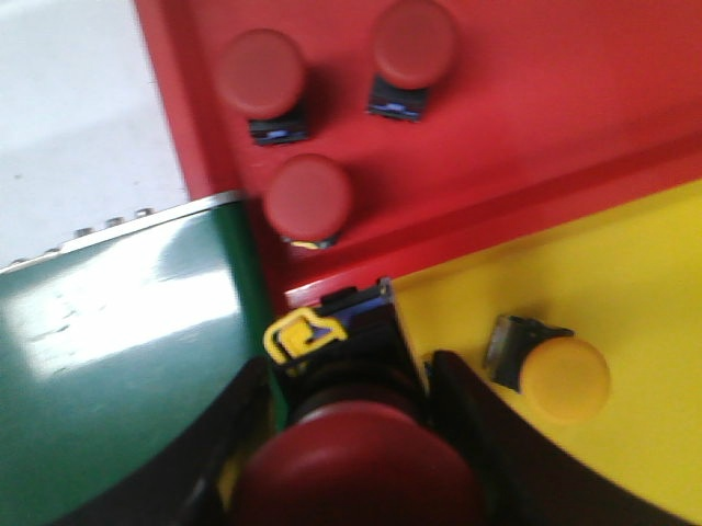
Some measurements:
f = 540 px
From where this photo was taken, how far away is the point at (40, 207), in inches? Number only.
12.3
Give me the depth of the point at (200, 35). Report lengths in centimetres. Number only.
30.9
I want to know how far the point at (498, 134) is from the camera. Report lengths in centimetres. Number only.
30.8
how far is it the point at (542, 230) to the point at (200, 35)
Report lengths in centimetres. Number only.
21.7
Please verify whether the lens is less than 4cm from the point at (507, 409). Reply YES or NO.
NO.
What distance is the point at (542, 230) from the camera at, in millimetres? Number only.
278
